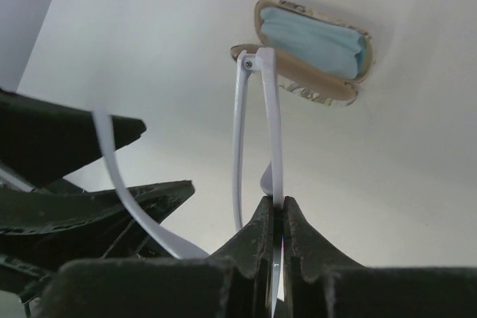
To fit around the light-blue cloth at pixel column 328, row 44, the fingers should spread 47 millimeters.
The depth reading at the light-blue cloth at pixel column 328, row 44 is 324 millimeters.
